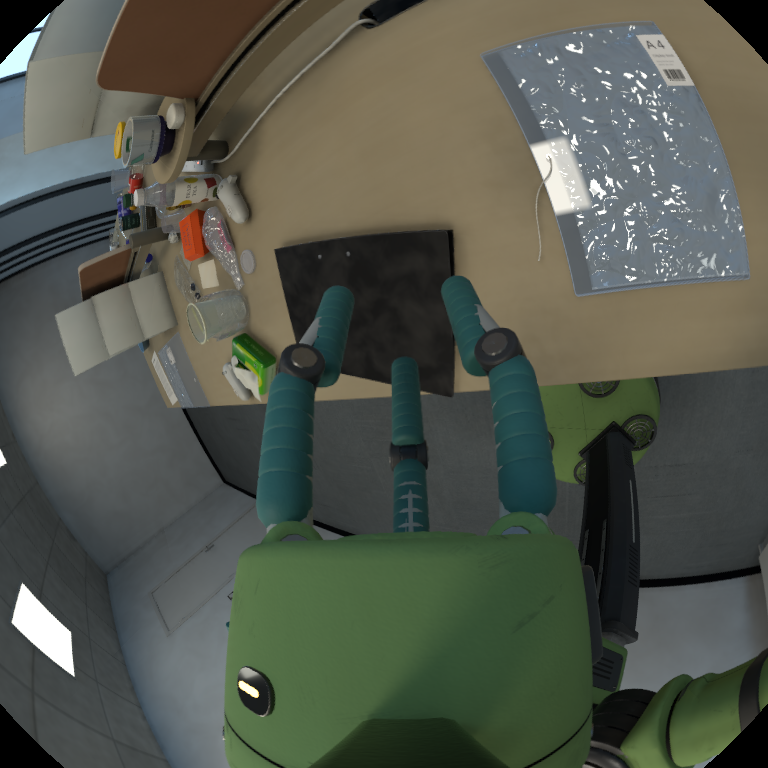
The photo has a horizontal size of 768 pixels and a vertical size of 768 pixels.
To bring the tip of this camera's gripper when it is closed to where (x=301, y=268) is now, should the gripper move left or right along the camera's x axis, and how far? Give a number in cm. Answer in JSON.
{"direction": "left", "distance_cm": 14.2}

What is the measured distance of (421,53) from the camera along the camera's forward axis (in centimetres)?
21.2

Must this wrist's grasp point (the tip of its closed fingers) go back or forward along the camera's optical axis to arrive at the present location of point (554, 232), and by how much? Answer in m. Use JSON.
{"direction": "forward", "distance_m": 0.135}

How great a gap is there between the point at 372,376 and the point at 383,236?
22.7 cm

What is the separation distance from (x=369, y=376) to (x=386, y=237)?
0.230 meters

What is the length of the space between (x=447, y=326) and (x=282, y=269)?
12.02 inches

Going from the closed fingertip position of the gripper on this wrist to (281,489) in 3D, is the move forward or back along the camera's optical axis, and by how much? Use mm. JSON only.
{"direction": "back", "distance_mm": 67}

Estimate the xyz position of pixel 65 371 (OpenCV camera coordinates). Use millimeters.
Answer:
(-4293, -168, 2415)

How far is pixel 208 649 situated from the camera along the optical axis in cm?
146.4

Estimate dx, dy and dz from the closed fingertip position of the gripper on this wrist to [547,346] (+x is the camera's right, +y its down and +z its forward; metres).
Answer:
(0.191, -0.024, 0.198)

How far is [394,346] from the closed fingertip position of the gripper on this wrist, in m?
0.314

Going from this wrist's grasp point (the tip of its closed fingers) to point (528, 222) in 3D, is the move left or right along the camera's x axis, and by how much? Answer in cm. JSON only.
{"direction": "right", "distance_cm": 15.3}

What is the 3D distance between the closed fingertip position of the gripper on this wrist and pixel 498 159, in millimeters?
289

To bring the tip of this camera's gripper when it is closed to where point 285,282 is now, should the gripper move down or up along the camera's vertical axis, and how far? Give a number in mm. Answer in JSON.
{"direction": "up", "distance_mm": 158}

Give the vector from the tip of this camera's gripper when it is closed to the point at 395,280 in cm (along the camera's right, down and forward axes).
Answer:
(0.8, -11.5, 25.3)

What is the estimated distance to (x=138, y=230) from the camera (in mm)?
859

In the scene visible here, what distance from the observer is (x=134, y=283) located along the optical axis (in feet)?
2.441

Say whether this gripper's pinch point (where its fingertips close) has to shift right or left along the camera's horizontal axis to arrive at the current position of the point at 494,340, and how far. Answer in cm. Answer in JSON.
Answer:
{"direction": "right", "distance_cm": 2.4}

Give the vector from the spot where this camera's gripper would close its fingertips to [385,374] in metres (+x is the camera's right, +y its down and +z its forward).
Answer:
(-0.005, 0.006, 0.350)

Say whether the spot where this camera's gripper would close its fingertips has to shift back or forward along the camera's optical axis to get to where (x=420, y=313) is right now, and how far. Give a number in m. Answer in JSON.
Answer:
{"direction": "forward", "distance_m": 0.260}
